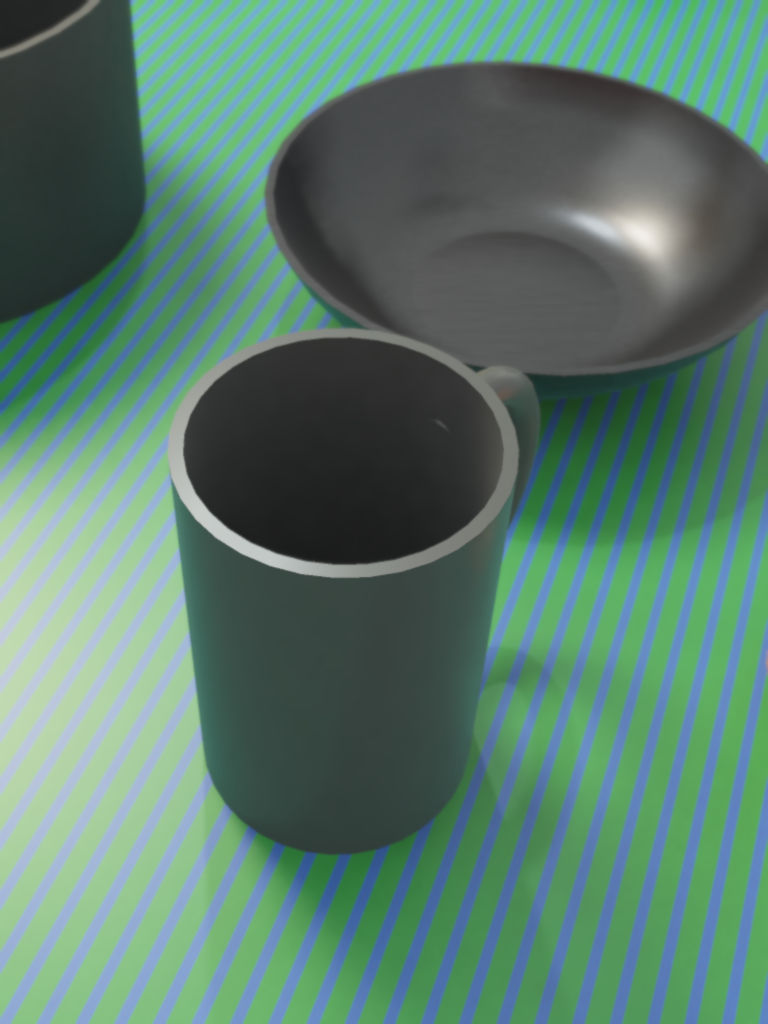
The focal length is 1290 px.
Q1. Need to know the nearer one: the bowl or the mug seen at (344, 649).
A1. the mug

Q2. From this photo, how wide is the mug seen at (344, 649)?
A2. 69 mm

